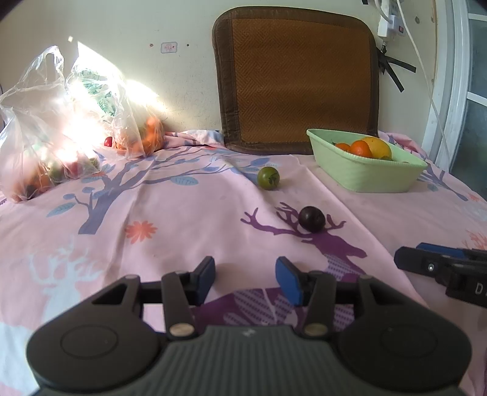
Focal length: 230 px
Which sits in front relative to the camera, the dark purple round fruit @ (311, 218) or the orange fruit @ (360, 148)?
the dark purple round fruit
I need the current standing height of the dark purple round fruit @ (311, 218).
approx. 2.0 cm
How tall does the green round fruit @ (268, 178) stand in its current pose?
approx. 2.3 cm
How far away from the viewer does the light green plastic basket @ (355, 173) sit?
approx. 26.5 cm
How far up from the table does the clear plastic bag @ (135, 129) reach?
approx. 21.6 cm
